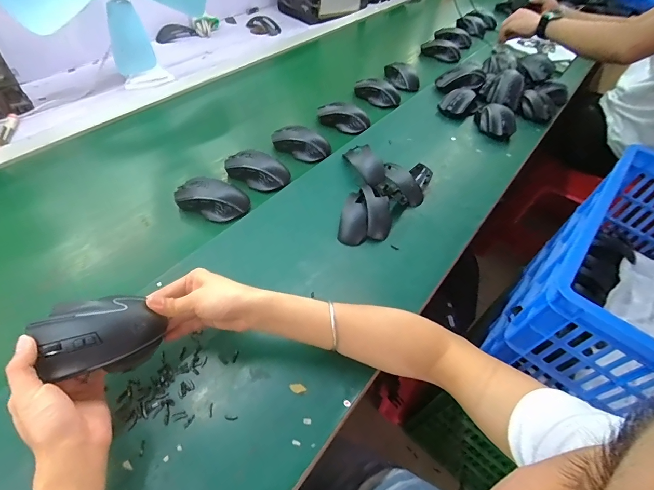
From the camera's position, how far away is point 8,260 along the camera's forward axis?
2.335 feet

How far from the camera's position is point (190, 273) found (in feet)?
1.267

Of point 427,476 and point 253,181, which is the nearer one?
point 253,181

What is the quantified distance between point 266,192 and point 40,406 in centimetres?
42.2

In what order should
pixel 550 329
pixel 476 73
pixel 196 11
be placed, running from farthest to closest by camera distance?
pixel 476 73 → pixel 196 11 → pixel 550 329

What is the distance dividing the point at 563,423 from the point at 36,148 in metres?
0.863

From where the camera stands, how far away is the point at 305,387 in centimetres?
38.9

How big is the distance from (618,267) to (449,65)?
74.1cm

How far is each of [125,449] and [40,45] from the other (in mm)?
958

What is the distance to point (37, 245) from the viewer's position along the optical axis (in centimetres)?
75.1

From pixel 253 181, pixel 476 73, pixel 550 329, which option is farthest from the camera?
pixel 476 73

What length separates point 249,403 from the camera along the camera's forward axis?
37.5 centimetres

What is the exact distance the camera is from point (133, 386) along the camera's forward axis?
14.74 inches

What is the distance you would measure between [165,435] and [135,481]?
43 millimetres

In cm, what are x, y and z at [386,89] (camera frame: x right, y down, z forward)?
(14.1, -36.9, 81.7)

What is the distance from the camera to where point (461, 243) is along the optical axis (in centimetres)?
57.2

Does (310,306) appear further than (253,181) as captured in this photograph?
No

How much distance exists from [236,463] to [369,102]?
81.5cm

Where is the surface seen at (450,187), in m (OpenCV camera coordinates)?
(0.234, -0.109, 0.653)

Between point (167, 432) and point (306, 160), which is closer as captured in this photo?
point (167, 432)

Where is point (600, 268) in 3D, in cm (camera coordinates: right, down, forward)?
(51.0, 4.3, 64.6)

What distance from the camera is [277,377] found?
0.394 meters

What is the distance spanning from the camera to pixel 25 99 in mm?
678
